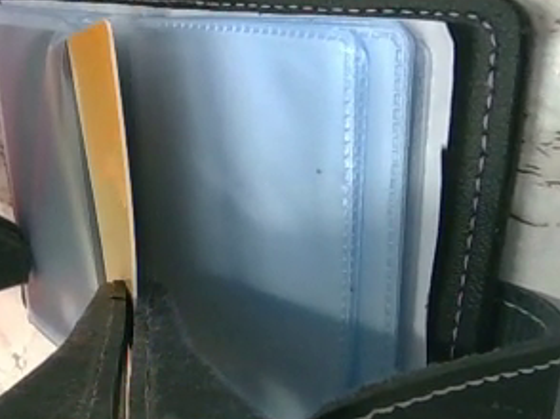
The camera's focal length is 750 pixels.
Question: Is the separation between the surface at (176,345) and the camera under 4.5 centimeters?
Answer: Nope

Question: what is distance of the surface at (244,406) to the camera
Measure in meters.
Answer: The depth is 0.087 meters.

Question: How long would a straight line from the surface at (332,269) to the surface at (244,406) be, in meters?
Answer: Roughly 0.043 meters in a straight line.

